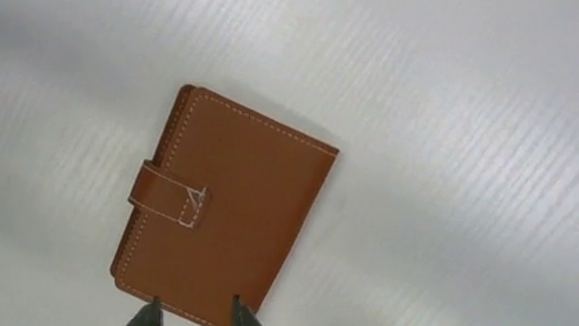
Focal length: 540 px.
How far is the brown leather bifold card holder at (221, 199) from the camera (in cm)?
26.0
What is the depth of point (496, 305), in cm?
26.1
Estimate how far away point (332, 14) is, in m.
0.24
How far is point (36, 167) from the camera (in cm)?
28.7
